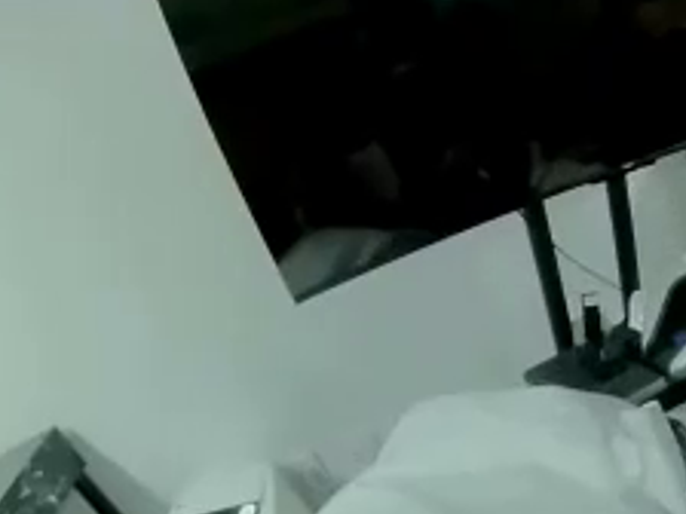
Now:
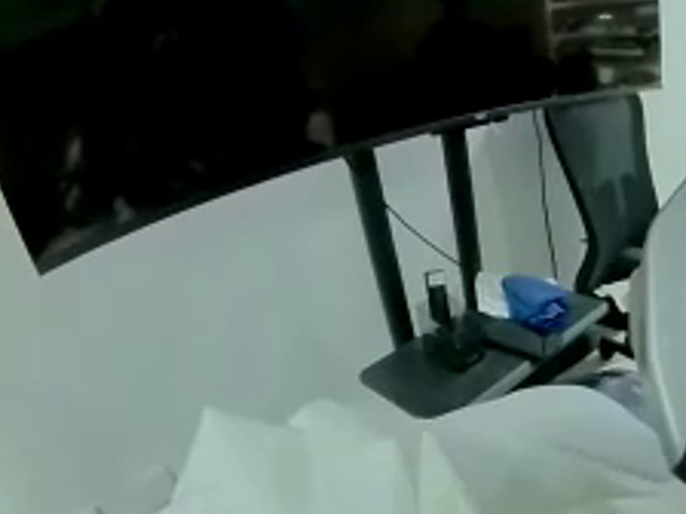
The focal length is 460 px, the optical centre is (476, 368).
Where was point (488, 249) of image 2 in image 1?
[647, 268]
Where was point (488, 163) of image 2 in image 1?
[659, 188]
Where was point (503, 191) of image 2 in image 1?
[674, 206]
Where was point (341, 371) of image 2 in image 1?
[512, 368]
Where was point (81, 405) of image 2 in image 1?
[311, 376]
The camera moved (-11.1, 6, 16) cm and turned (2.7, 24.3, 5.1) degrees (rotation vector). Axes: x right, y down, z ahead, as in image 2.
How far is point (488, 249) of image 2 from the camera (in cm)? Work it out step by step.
Same point in image 1: (647, 268)
Lens distortion: too large to triangulate
Estimated depth ≈ 131.8 cm
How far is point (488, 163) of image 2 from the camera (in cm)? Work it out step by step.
Same point in image 1: (659, 188)
Lens distortion: too large to triangulate
Estimated depth ≈ 121.2 cm
